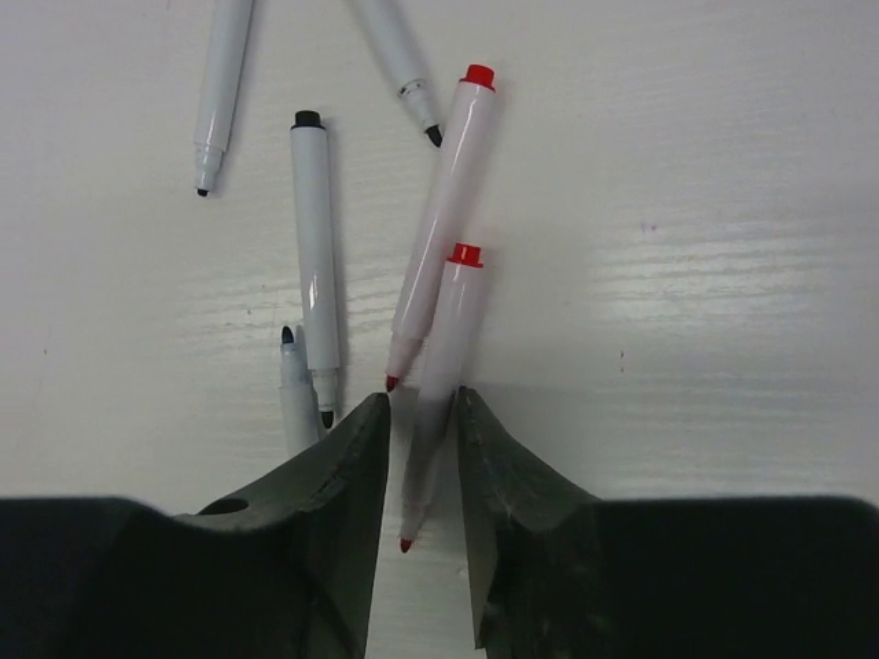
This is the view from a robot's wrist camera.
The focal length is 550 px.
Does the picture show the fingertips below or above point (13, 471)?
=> In the picture, the fingertips are above point (13, 471).
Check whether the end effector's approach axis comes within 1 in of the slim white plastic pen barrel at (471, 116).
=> No
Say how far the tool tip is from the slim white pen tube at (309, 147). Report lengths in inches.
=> approx 3.0 in
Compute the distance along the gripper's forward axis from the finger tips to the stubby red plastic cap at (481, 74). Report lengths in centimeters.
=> 5.9 cm.
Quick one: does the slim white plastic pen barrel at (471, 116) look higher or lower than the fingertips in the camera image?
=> In the camera image, the slim white plastic pen barrel at (471, 116) appears higher than the fingertips.
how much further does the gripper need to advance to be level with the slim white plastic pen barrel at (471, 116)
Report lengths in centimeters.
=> 5.5 cm or so.
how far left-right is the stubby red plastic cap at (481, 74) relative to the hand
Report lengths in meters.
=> Estimate: 0.016 m right.
